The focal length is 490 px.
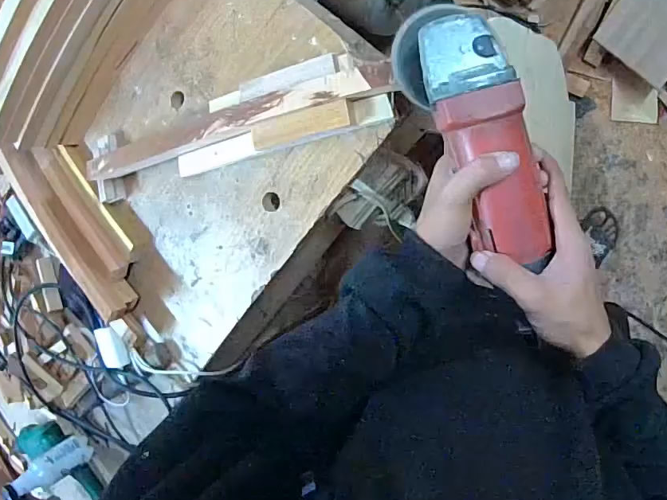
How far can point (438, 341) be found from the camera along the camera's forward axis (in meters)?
0.359

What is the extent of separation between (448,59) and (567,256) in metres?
0.170

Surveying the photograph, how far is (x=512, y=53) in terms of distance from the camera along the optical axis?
0.873 meters

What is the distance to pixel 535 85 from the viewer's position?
927mm

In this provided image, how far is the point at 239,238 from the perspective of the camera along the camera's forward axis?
1.889 feet

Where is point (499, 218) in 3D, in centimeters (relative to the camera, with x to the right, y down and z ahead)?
(12.3, -2.3, 35.1)

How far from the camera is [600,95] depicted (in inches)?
39.67

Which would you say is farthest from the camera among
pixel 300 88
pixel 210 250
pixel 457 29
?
pixel 210 250

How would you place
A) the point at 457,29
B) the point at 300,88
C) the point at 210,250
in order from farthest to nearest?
the point at 210,250 > the point at 300,88 > the point at 457,29

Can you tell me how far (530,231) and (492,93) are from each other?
10.8 cm

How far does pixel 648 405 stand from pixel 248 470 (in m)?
0.305

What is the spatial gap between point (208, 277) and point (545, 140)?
2.515ft

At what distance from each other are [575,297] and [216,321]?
0.437 m

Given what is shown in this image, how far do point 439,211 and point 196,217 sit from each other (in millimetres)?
356

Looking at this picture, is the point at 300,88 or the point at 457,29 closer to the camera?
the point at 457,29

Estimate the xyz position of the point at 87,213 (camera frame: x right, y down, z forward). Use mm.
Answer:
(-354, -46, 637)

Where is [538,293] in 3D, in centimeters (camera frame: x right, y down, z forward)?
(14.4, 3.3, 32.6)

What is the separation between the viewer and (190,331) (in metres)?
0.632

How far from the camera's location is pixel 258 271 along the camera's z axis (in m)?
0.572

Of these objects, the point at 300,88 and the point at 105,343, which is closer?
the point at 300,88

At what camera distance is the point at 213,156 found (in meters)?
0.557

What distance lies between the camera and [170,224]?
0.621 meters
